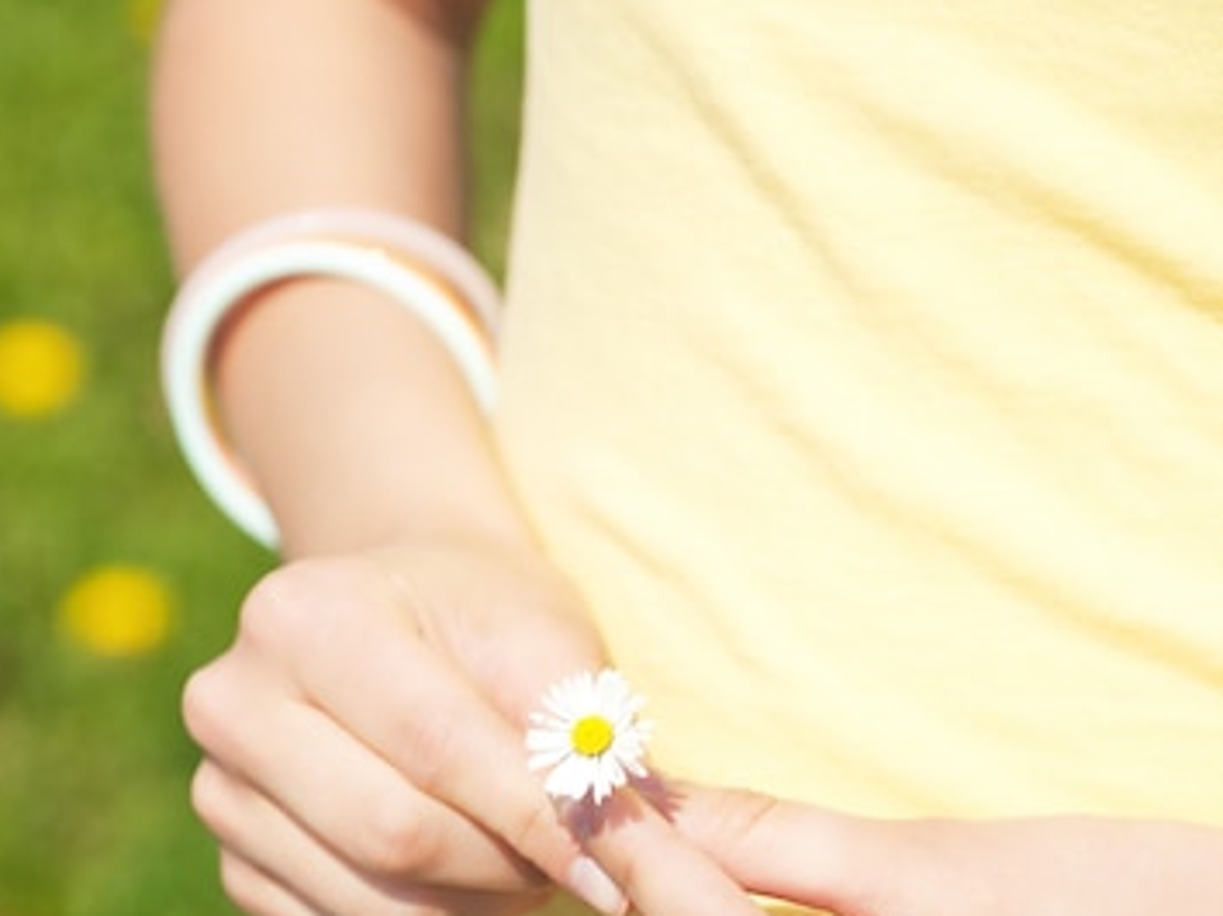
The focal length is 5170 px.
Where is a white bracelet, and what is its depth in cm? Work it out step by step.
Pixel: (316, 254)
Endpoints: (167, 402), (461, 247)
Span in pixels = √((461 - 167)² + (402 - 247)²) = 332 px
Actual span ≈ 7.6 cm
Distance from the camera = focal length × actual span / span in pixels = 5170 × 7.6 / 332 = 118.3 cm
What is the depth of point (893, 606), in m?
1.013
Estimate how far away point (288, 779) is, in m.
1.043
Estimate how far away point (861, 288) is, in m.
1.009
